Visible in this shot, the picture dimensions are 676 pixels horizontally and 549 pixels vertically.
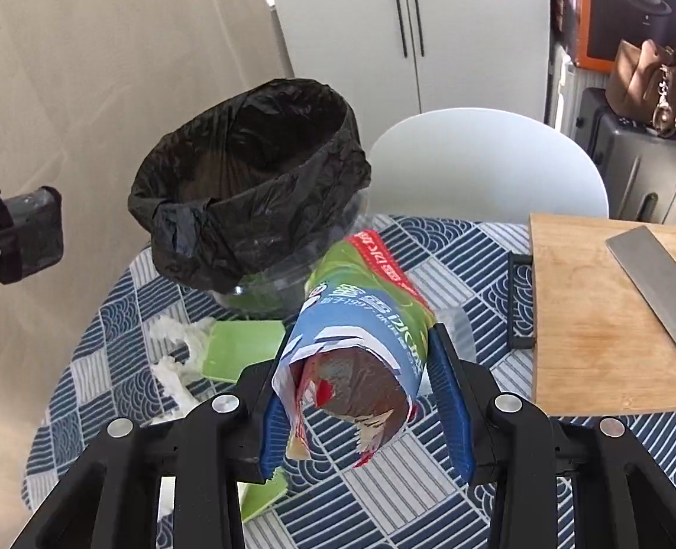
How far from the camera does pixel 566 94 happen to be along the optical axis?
89.5 centimetres

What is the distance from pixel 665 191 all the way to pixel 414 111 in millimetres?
968

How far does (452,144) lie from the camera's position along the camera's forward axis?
0.514 meters

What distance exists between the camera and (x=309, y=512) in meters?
0.276

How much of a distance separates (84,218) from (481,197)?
76.1 centimetres

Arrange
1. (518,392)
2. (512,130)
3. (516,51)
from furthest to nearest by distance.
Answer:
1. (516,51)
2. (512,130)
3. (518,392)

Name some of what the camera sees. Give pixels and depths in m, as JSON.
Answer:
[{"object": "cleaver", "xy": [658, 283], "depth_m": 0.289}, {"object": "white chair", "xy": [481, 165], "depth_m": 0.508}, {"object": "wooden cutting board", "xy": [599, 325], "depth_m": 0.295}, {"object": "black liner", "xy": [220, 213], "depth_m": 0.265}]

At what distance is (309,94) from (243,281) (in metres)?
0.230

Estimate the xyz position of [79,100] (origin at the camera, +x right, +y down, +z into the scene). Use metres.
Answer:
(-0.537, -0.337, 0.539)

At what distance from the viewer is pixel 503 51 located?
98.9 centimetres

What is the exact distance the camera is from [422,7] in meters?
0.958

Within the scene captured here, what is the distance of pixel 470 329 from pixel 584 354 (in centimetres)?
12.2

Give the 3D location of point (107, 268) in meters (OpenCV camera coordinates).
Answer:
(-0.517, -0.003, 0.700)

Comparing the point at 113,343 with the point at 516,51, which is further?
the point at 516,51

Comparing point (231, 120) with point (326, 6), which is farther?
point (326, 6)

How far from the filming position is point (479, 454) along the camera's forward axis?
0.216 ft

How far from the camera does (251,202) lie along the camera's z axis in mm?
265

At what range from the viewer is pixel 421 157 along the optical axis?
535mm
